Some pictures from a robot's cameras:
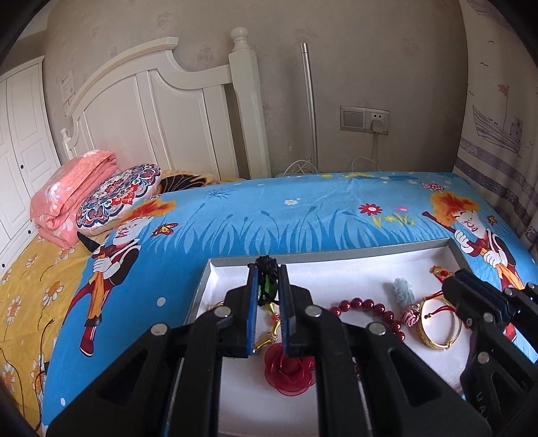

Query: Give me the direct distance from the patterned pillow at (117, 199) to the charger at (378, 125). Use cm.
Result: It comes to 87.6 cm.
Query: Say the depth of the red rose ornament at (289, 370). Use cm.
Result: Maybe 12.5 cm.
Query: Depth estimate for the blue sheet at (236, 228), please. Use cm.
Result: I'd say 30.1 cm.
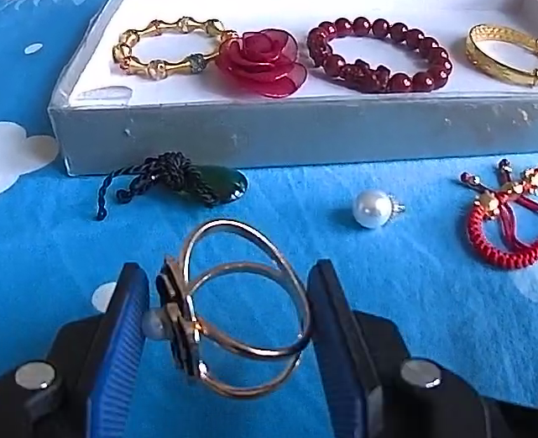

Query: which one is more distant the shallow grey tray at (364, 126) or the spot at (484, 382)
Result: The shallow grey tray at (364, 126), I'd say.
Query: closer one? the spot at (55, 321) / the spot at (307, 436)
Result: The spot at (307, 436), it seems.
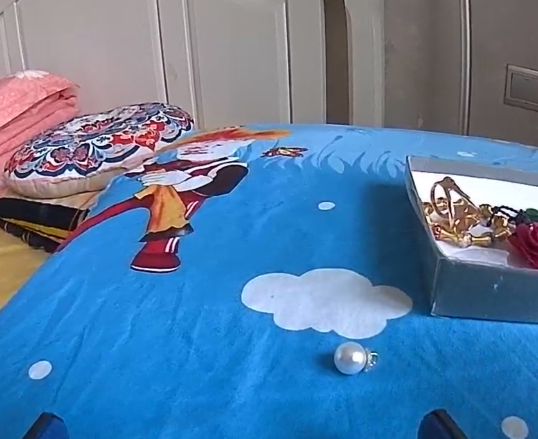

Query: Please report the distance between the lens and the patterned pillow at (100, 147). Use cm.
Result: Around 66.2 cm.
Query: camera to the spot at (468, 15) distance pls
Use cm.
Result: The depth is 69.0 cm.
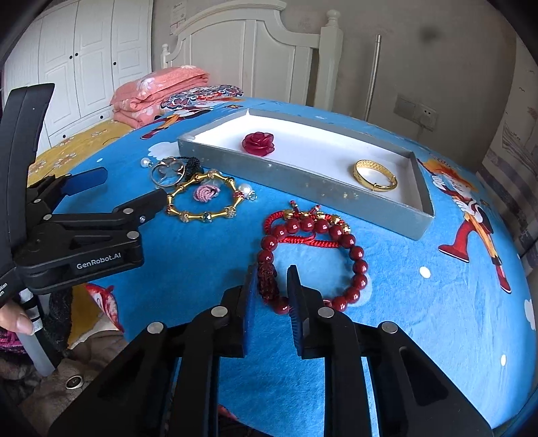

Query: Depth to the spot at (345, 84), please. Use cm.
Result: Roughly 69.6 cm from the viewpoint.
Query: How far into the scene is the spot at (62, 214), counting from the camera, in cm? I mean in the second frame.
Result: 19.1 cm or so.
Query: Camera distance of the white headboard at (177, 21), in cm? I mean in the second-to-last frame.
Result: Estimated at 95.5 cm.
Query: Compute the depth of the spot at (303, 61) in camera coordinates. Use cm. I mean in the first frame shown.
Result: I'd estimate 46.6 cm.
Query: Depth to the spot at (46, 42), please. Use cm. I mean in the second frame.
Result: I'd estimate 31.2 cm.
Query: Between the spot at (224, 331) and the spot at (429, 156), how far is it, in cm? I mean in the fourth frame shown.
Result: 51.2 cm or so.
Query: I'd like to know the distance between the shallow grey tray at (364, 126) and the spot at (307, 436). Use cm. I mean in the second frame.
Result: Looks like 11.9 cm.
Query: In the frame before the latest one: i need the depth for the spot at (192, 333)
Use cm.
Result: Depth: 20.2 cm.
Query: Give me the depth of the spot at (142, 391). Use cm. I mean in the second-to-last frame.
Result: It's 16.7 cm away.
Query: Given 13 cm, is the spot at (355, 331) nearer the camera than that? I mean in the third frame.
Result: no
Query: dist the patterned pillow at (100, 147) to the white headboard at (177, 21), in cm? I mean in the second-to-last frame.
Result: Somewhere around 47.1 cm.
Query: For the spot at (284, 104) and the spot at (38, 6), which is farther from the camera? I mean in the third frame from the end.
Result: The spot at (38, 6) is more distant.
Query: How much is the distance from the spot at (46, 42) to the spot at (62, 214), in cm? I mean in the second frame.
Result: I get 18.2 cm.
